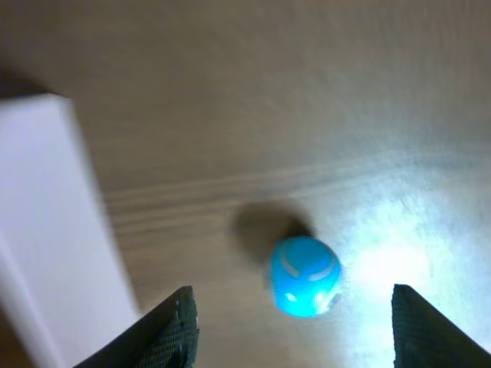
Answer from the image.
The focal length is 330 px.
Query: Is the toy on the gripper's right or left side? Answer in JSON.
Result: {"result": "right"}
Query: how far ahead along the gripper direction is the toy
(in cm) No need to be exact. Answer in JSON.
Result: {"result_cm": 12}
